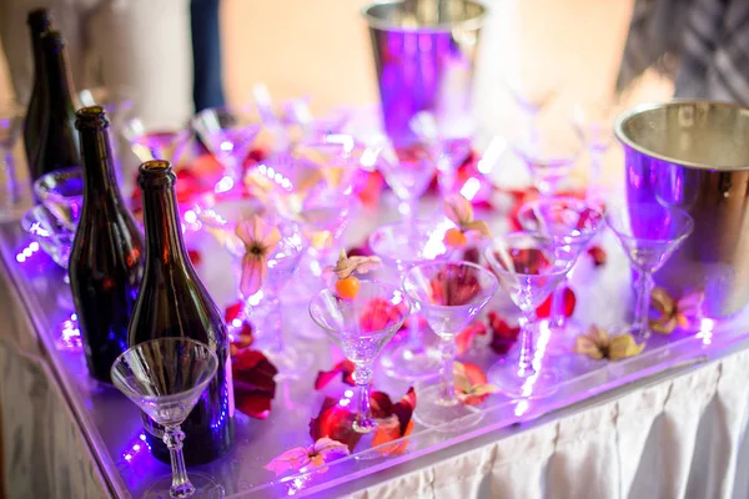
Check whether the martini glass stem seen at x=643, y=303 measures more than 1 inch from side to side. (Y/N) N.
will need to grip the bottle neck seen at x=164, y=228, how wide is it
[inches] My estimate is 1.2 inches.
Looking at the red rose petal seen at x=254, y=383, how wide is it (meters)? Roughly 0.040 meters.
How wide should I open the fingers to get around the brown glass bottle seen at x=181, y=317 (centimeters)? 8.5 centimeters, roughly.
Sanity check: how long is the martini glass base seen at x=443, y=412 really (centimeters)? I'd say 6.3 centimeters.
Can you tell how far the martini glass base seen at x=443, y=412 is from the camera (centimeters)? It's 123.1 centimeters away.
